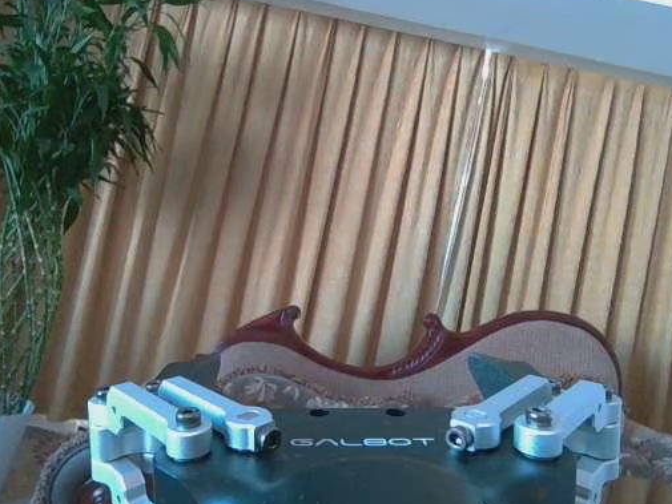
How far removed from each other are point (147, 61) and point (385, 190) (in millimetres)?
1384

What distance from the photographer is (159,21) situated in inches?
103.29

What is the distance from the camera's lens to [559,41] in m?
2.385

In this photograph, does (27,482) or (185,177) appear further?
(185,177)

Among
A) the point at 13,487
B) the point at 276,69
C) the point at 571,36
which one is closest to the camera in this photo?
the point at 13,487

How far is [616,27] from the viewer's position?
217.0 centimetres

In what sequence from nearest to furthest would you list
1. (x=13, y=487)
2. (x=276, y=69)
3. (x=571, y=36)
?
(x=13, y=487), (x=571, y=36), (x=276, y=69)

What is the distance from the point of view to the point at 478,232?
271.6cm

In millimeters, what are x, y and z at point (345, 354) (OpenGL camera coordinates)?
(44, -509, -2626)

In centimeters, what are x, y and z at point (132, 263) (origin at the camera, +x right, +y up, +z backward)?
(-101.4, -5.9, -257.6)

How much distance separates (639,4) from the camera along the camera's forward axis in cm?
197.3

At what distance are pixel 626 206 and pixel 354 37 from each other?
65.86 inches

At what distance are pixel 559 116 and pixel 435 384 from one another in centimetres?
163.6

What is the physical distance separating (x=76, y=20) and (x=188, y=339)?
1.522 meters

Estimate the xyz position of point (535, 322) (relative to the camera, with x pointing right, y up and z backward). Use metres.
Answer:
(0.799, -0.282, -2.131)

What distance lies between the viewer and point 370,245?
2667mm

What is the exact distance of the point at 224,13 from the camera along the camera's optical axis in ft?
8.742

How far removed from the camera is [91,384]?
2.427 metres

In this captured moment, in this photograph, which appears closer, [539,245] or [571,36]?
[571,36]

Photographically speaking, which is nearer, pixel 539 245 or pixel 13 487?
pixel 13 487

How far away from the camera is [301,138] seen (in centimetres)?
267.3

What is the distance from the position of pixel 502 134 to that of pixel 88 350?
2.375 metres

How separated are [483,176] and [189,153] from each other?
59.57 inches
